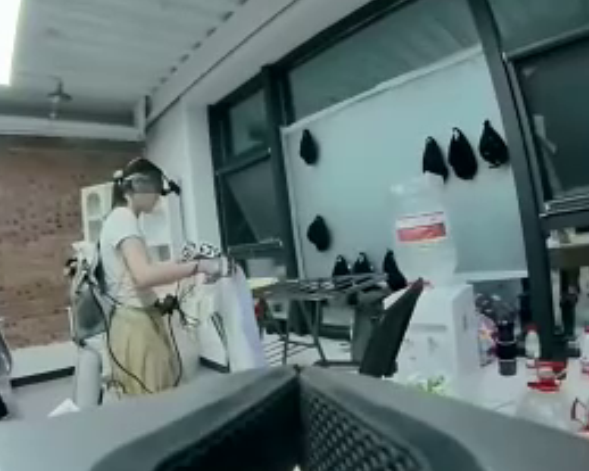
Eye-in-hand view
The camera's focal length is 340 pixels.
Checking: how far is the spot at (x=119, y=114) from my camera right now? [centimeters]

roughly 381.2 centimeters

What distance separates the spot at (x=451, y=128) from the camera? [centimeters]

roughly 175.4 centimeters

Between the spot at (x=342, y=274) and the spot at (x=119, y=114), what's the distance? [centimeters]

roughly 334.5 centimeters

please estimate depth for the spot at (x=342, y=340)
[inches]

roughly 94.6 inches

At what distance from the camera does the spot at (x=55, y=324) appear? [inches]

roughly 128.3 inches

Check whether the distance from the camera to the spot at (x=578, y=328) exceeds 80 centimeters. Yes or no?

yes

